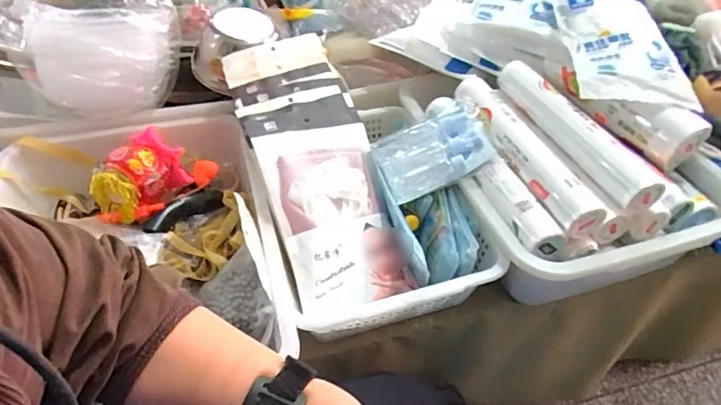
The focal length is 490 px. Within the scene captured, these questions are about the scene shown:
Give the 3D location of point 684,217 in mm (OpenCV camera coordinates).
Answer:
(436, 21, 663)

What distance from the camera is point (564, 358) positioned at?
0.86 metres

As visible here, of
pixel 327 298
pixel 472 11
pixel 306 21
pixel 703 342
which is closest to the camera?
pixel 327 298

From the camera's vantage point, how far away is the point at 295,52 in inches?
30.50

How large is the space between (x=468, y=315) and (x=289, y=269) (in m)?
0.26

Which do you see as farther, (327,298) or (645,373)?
(645,373)

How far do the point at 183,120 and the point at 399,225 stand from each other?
384 mm

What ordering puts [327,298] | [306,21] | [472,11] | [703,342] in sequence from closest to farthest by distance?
[327,298], [472,11], [306,21], [703,342]

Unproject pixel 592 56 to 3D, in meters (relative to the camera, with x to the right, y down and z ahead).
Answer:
(0.342, -0.215, 0.727)

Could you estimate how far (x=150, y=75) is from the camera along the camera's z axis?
723 mm

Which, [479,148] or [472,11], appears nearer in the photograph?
[479,148]

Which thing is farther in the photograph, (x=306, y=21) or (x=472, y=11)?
(x=306, y=21)

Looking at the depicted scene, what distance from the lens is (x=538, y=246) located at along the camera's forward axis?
594 mm

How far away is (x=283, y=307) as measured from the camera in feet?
1.82

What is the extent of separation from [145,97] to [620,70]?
0.69 meters

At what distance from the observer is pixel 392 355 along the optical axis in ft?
2.21

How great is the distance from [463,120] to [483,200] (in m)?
0.13

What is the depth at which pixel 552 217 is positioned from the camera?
609 mm

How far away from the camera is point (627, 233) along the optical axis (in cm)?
64.2

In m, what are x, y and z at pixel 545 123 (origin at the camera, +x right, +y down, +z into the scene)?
(0.271, -0.115, 0.720)

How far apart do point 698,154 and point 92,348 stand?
0.81m

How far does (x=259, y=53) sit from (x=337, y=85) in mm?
129

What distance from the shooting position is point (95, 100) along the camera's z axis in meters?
0.70
